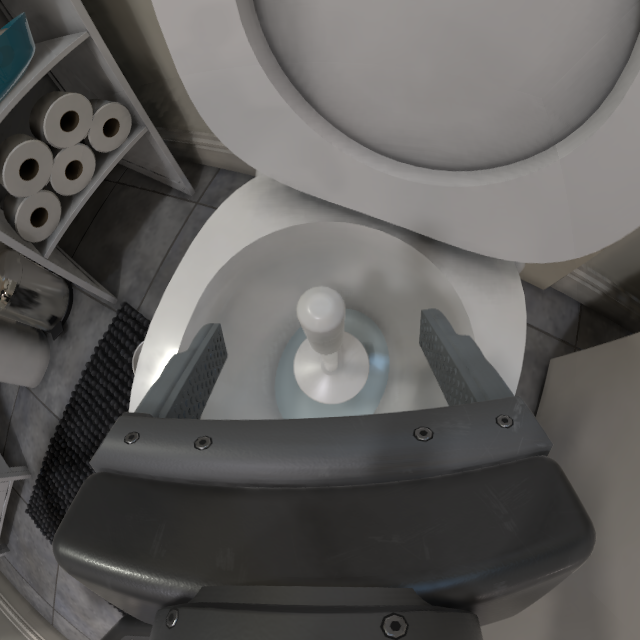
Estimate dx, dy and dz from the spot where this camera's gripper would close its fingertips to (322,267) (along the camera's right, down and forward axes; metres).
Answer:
(0.003, -0.071, 0.231)

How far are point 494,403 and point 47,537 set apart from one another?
1152 millimetres

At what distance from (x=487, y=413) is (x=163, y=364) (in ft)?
0.945

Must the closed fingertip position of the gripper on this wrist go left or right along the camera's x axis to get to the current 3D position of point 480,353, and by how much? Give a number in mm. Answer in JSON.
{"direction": "right", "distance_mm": 62}

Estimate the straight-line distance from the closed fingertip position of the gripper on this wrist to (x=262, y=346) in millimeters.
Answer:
279

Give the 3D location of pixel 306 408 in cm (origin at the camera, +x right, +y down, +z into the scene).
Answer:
(-1.9, 12.2, 44.2)

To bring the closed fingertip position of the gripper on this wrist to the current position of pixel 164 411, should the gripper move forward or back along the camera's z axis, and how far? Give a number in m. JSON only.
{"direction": "back", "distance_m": 0.064}

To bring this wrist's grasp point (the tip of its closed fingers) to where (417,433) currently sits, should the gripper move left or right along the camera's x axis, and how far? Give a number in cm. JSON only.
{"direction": "right", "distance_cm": 2.1}

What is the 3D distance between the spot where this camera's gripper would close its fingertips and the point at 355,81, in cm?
17.0

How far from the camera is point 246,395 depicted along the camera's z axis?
0.411 meters

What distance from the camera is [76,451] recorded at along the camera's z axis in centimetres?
63.2

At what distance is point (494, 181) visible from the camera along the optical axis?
0.190 meters

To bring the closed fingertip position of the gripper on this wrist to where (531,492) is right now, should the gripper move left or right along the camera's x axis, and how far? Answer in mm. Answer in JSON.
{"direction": "right", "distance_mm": 40}

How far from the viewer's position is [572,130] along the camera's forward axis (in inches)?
5.33

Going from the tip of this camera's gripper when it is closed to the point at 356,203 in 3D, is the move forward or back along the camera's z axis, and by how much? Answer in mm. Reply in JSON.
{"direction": "forward", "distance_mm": 114}

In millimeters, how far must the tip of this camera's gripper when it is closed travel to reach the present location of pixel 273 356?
297

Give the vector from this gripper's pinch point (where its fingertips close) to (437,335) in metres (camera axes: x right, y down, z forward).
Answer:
(0.049, 0.000, -0.031)

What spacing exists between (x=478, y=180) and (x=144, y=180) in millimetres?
967

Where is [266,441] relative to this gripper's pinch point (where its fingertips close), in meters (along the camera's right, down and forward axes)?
(-0.013, 0.020, -0.094)

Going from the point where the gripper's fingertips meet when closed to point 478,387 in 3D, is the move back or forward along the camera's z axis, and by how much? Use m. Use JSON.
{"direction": "back", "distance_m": 0.065}
